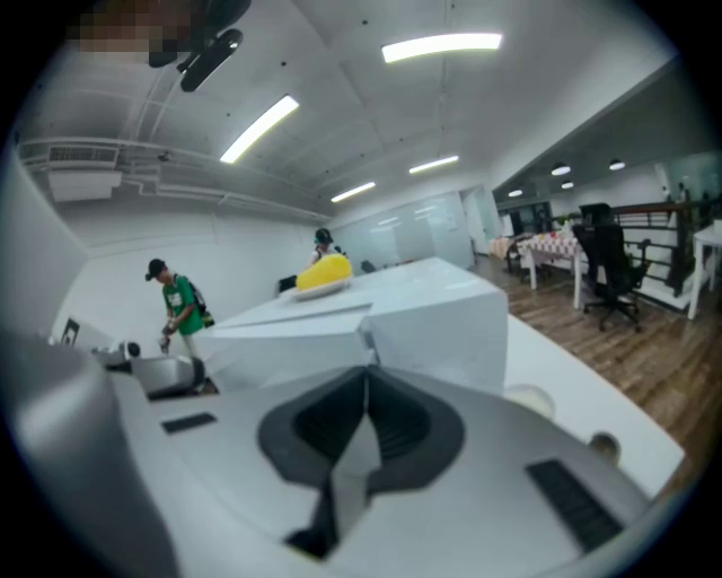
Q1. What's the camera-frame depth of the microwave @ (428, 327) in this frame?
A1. Approximately 10.9 cm.

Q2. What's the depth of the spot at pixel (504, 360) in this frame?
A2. Approximately 9.9 cm.

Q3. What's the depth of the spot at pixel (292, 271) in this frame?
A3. Approximately 412.4 cm.

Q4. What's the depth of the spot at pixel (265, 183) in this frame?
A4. Approximately 339.4 cm.

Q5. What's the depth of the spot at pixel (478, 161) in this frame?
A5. Approximately 376.8 cm.

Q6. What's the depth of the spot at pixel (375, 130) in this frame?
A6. Approximately 300.4 cm.

